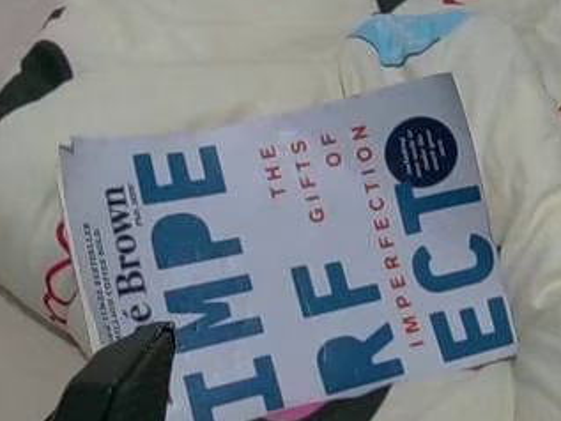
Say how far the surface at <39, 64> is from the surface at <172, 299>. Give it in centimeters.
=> About 26.3 cm.
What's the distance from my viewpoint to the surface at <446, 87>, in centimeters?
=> About 33.5 cm.
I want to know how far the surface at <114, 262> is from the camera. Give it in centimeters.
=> About 32.1 cm.
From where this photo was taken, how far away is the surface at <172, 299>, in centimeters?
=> About 32.2 cm.
